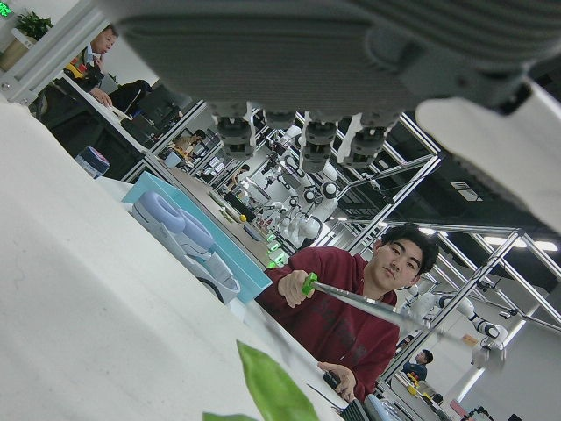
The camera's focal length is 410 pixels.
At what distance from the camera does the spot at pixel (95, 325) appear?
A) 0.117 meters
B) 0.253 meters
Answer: B) 0.253 meters
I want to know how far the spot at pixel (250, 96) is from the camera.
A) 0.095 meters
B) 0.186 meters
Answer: A) 0.095 meters
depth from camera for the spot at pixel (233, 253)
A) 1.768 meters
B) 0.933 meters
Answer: B) 0.933 meters
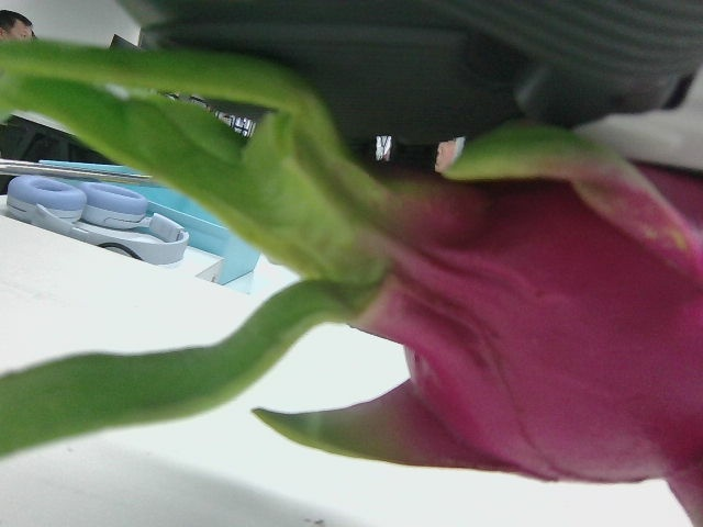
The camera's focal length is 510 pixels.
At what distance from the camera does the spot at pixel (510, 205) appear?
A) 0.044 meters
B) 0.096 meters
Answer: B) 0.096 meters
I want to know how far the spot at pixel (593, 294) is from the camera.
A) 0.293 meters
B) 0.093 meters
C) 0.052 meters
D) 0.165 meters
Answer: B) 0.093 meters
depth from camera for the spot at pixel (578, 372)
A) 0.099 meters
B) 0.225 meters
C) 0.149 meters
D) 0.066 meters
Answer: A) 0.099 meters
